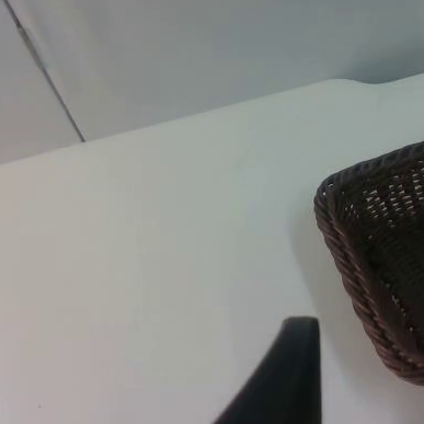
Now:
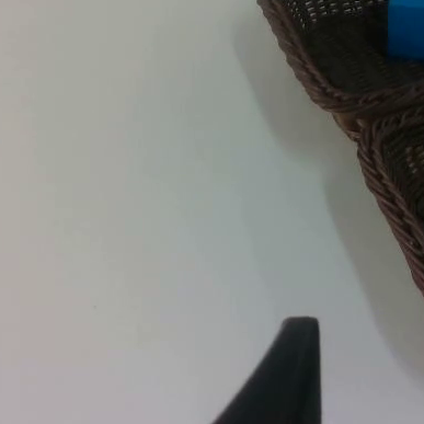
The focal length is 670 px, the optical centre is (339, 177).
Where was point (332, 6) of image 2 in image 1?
[395, 205]
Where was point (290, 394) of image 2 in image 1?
on the gripper
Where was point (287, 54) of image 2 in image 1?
[353, 298]
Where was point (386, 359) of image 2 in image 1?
out of view
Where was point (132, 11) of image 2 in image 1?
[187, 207]
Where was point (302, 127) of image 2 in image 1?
[371, 356]
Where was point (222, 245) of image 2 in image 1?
out of view
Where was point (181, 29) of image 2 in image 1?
[237, 227]
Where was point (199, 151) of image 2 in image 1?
hidden
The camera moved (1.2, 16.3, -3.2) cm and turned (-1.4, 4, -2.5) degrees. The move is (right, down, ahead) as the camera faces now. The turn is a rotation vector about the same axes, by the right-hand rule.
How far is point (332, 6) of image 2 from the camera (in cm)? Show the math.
Same point in image 1: (395, 205)
Lens distortion: small
With the camera's turn undone = (395, 205) rotated by (1.4, -4, 2.5) degrees = (347, 190)
Parallax in y = 190 − 6 = 184 px
Pixels from centre = 190 − 177 = 13 px
Depth = (focal length × move down − pixels from centre × move ahead) / parallax = (670 × 16.3 − 13 × (-3.2)) / 184 = (10921 − (-41.6)) / 184 = 10962.6 / 184 = 59.6 cm
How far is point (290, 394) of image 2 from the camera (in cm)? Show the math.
Same point in image 1: it moves with the camera, so can't triangulate
Depth ≈ 10.7 cm
